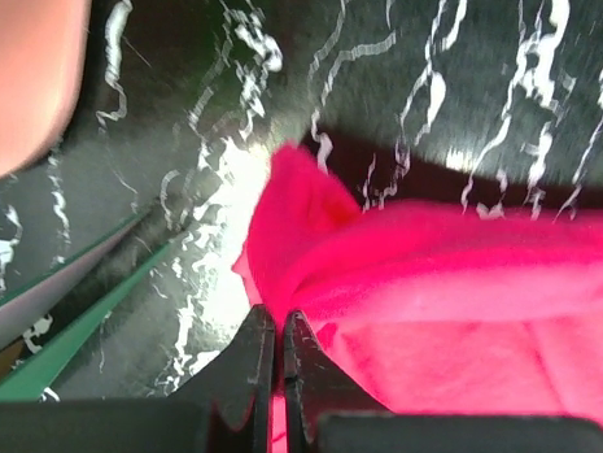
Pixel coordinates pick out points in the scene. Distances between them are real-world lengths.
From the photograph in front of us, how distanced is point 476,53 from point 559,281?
5.45 inches

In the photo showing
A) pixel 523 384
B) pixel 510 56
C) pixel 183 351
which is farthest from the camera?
pixel 183 351

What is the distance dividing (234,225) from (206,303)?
0.203 feet

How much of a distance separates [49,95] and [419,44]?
0.219m

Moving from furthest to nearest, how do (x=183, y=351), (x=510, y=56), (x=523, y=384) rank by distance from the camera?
(x=183, y=351) > (x=523, y=384) > (x=510, y=56)

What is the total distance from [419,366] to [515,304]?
0.244 ft

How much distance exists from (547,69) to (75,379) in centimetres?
39.1

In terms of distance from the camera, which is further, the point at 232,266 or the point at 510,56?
the point at 232,266

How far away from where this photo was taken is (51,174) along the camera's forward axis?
34.3 centimetres

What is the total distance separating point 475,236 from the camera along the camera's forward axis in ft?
0.946

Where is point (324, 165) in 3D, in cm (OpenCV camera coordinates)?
(1.4, -3.7, 31.8)

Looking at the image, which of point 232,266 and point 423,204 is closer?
point 423,204

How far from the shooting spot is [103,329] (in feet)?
1.223

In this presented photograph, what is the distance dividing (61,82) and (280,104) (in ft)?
0.428

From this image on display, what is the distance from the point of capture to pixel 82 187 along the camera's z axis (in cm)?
34.2

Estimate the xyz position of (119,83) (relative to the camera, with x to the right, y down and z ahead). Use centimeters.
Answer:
(-11.5, -9.0, 32.1)

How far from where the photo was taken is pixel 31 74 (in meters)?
0.301

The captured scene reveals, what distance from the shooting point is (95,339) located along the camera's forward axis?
0.375m

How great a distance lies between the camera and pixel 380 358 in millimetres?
337

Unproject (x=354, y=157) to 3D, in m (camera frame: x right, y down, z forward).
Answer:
(0.033, -0.042, 0.316)

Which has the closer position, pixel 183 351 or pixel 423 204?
pixel 423 204

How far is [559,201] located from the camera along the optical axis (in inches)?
12.12

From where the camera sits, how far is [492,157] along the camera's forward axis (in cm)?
30.6
